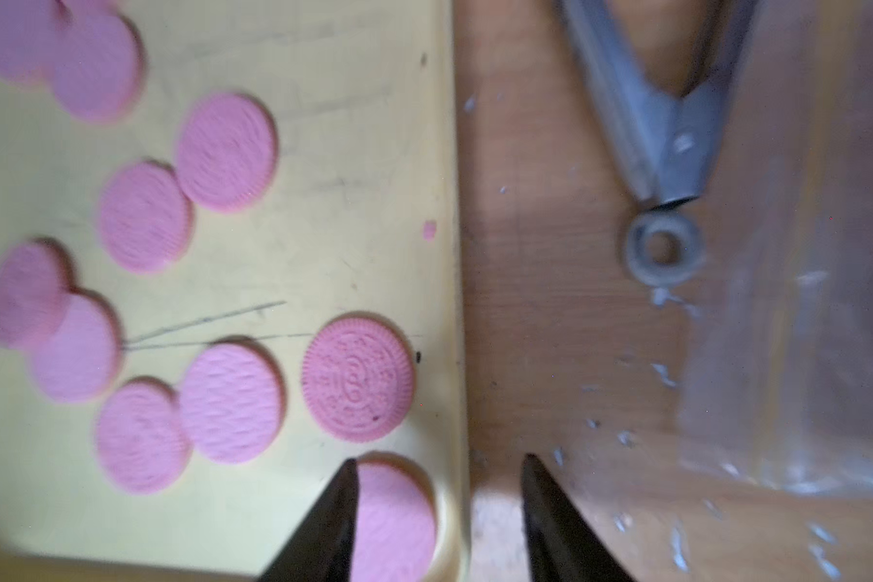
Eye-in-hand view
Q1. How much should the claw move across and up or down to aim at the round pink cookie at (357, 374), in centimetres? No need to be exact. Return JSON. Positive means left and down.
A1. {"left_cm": 3, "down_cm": -1}

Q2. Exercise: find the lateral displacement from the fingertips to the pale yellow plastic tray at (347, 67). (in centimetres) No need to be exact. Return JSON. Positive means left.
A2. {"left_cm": 3}

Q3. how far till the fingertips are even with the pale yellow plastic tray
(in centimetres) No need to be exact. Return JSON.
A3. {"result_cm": 8}

